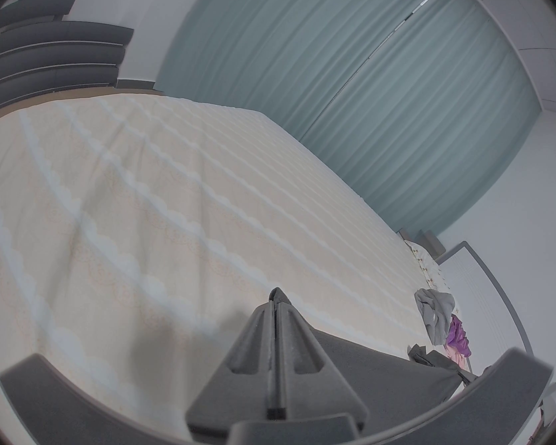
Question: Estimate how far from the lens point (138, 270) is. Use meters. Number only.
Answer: 0.119

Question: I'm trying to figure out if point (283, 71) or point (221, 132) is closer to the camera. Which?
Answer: point (221, 132)

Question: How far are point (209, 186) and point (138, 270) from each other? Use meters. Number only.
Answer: 0.162

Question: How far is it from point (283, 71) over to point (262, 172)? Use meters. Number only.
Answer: 1.290

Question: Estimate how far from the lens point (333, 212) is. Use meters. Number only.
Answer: 0.520

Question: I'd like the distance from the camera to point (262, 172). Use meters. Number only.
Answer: 0.395

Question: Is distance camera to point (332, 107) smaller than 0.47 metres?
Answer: no

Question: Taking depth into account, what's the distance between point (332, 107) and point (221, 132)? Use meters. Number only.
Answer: 1.145

